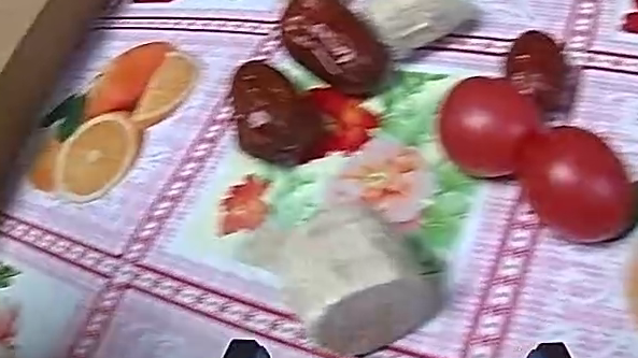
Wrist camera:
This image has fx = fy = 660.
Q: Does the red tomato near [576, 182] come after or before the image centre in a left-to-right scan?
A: after
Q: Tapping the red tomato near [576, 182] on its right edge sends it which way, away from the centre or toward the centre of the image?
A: toward the centre
